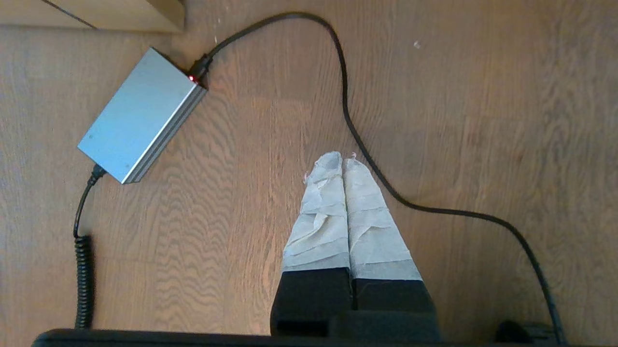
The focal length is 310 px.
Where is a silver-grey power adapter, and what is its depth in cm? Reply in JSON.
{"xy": [140, 115], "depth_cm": 52.7}
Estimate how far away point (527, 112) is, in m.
0.555
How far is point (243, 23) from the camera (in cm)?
56.5
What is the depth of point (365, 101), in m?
0.566
